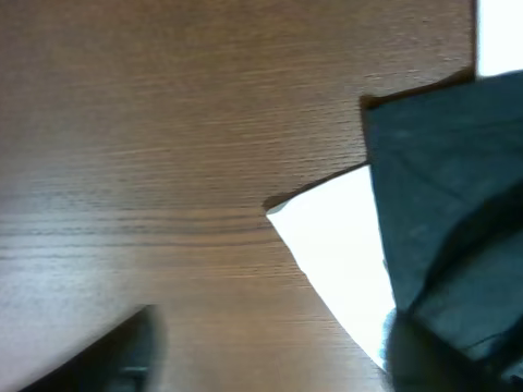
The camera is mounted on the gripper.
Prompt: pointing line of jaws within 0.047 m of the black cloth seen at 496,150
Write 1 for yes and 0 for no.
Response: 0

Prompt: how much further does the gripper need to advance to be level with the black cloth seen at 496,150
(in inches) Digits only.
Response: 4

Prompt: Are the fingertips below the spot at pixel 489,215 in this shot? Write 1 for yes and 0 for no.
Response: 1

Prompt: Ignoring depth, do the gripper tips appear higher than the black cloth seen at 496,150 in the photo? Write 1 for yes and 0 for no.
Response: 0

